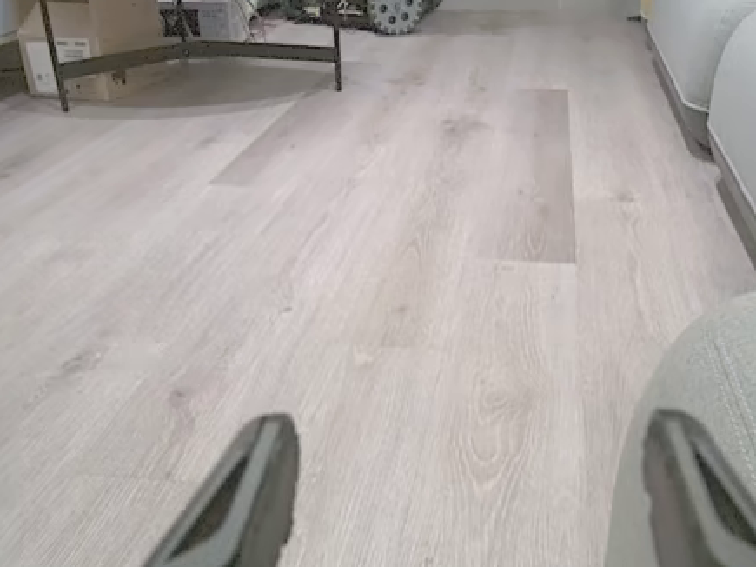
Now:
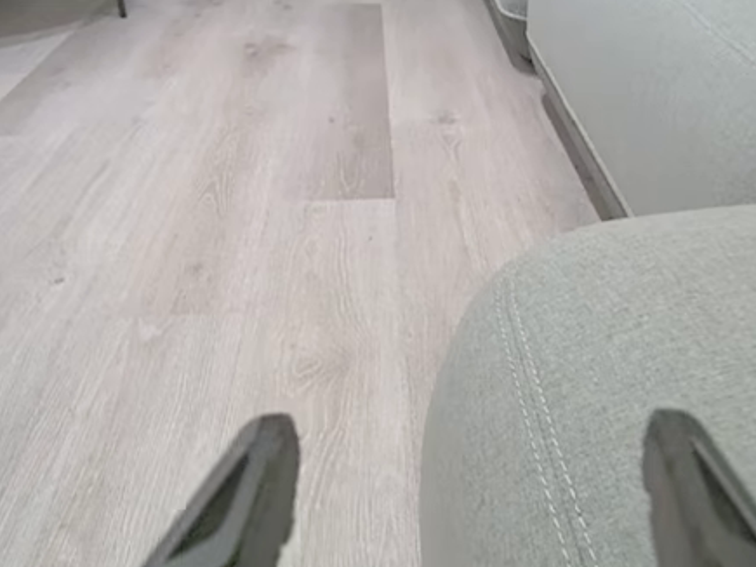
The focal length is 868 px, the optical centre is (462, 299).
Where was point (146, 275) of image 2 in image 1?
[358, 311]
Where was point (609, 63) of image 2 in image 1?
out of view
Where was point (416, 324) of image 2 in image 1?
[593, 375]
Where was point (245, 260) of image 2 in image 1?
[443, 306]
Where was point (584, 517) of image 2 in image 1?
out of view
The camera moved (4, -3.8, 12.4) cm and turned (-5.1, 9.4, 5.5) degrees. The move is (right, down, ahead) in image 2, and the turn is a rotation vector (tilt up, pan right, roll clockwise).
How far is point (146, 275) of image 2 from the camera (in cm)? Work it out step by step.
Match in image 1: (358, 311)
Lens distortion: small
With the camera's turn undone = (358, 311) rotated by (5.1, -9.4, -5.5) degrees = (207, 250)
Parallax in x = 207 - 146 = 61 px
Pixels from centre = 207 - 462 = -255 px
Depth = (focal length * move right - pixels from centre * move ahead) / parallax = (868 * 4 - (-255) * 12.4) / 61 = (3472 - (-3162)) / 61 = 6634 / 61 = 108.8 cm
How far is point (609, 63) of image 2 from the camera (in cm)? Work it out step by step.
Match in image 1: out of view, so can't triangulate
Depth ≈ 106.8 cm
